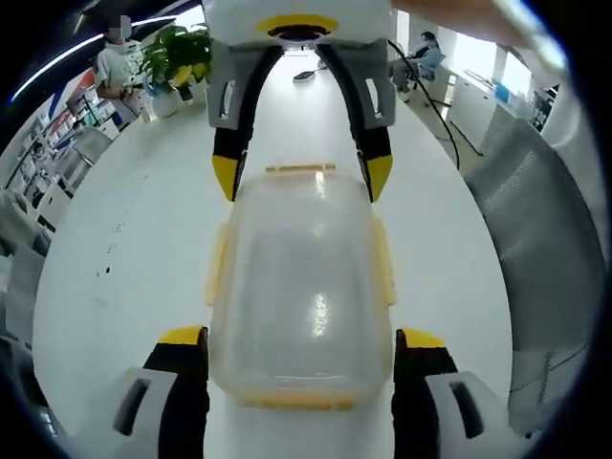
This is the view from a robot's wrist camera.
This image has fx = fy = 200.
1. Depth to the spot at pixel (452,189), please.
It's roughly 9.7 in from the lens.
2. How far off is the spot at pixel (378,117) from whoever took this picture?
That's 4.1 in.
3. What's the distance from my viewpoint to the spot at pixel (245,78)?
Its depth is about 3.5 in.
4. Does the spot at pixel (267,94) lie beyond 40 in of the camera?
Nope.
